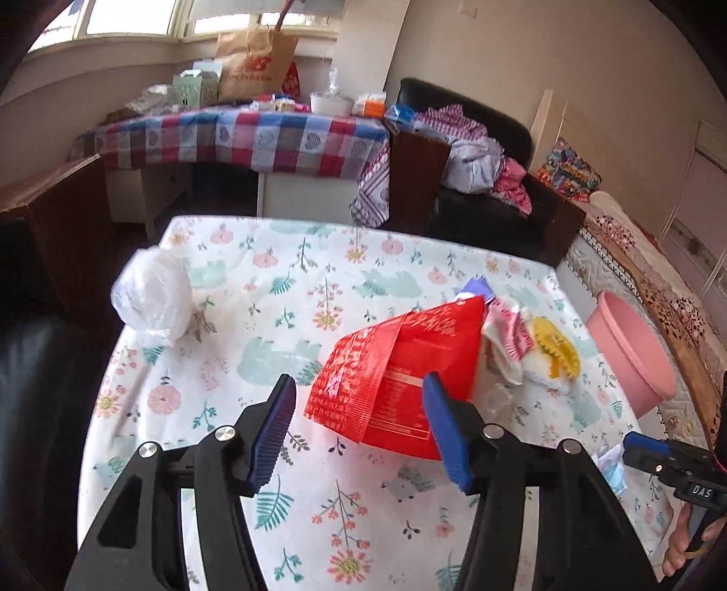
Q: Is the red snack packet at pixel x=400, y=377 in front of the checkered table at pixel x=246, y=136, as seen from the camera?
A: yes
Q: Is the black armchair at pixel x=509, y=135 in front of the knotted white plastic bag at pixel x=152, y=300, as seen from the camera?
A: no
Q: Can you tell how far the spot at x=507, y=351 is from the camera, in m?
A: Roughly 0.185 m from the viewpoint.
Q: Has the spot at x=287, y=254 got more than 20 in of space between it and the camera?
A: no
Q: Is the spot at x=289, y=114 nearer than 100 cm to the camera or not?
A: yes
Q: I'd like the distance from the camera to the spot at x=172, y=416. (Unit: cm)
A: Its depth is about 12.9 cm.
